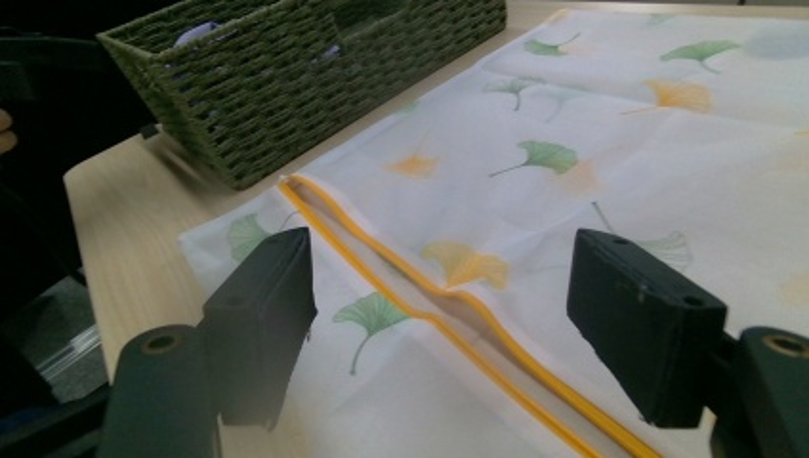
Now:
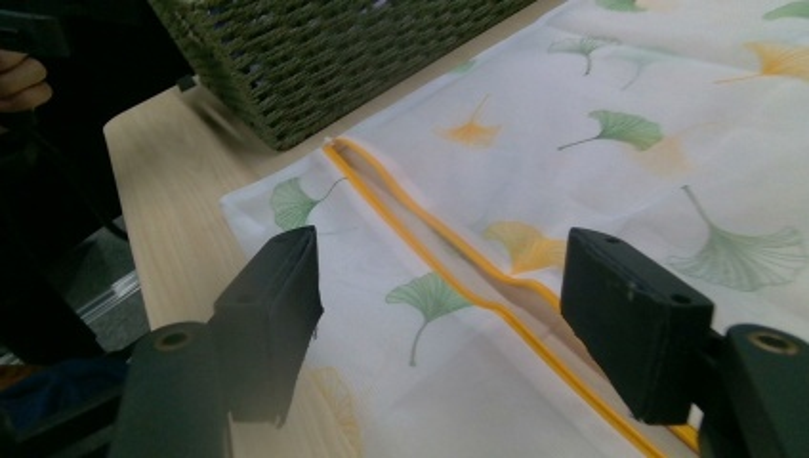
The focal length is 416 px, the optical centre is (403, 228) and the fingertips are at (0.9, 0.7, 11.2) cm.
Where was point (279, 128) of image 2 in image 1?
[237, 169]
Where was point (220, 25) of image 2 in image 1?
[177, 76]
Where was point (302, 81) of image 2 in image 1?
[258, 124]
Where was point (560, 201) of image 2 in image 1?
[489, 221]
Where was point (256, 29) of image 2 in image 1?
[212, 79]
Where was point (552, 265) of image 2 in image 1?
[481, 277]
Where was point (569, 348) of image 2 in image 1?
[497, 350]
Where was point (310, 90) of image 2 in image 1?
[265, 133]
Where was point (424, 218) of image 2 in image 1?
[370, 244]
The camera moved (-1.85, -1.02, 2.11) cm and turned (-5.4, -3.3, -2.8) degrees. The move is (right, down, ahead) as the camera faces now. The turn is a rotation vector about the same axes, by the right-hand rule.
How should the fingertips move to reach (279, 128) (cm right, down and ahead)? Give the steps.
Same point in image 1: (237, 169)
Lens distortion: small
With the camera's turn undone = (237, 169) rotated by (5.4, 3.3, 2.8) degrees = (265, 123)
Disparity in x = 265 - 279 = -14 px
Pixels from centre = 265 - 403 = -138 px
Depth = (focal length · move right - pixels from centre · move ahead) / disparity = (416 · (-1.85) - (-138) · 2.11) / (-14) = (-769.6 - (-291.18)) / (-14) = -478.42 / (-14) = 34.2 cm
Right of the camera = (x - centre x) · depth / focal length = (279 - 403) · 34.2 / 416 = -10.2 cm
Down from the camera = (y - centre y) · depth / focal length = (128 - 228) · 34.2 / 416 = -8.2 cm
Offset = (right, down, depth) - fingertips = (-10.2, -8.2, 34.2) - (0.9, 0.7, 11.2) = (-11.1, -8.9, 23.0) cm
Would the fingertips close on that exact spot? no
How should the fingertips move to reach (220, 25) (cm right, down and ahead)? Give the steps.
Same point in image 1: (177, 76)
Lens distortion: small
With the camera's turn undone = (177, 76) rotated by (5.4, 3.3, 2.8) degrees = (207, 24)
Disparity in x = 207 - 220 = -13 px
Pixels from centre = 207 - 403 = -196 px
Depth = (focal length · move right - pixels from centre · move ahead) / disparity = (416 · (-1.85) - (-196) · 2.11) / (-13) = (-769.6 - (-413.56)) / (-13) = -356.04 / (-13) = 27.4 cm
Right of the camera ≈ -12.2 cm
Down from the camera ≈ -13.5 cm
Offset = (right, down, depth) - fingertips = (-12.2, -13.5, 27.4) - (0.9, 0.7, 11.2) = (-13.1, -14.2, 16.2) cm
Would the fingertips close on that exact spot? no
